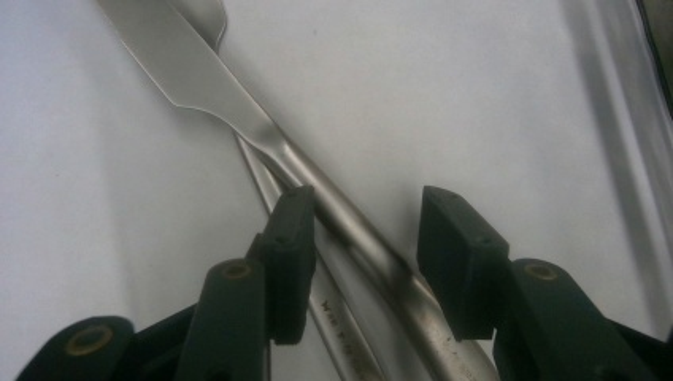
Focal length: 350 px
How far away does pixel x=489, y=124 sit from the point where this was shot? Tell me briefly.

Around 11.6 centimetres.

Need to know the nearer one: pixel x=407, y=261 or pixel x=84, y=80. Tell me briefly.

Pixel x=407, y=261, it seems.

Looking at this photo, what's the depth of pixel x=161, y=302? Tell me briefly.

11.6 centimetres, roughly.

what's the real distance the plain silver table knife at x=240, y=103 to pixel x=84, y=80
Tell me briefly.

About 6.1 centimetres, straight-line.

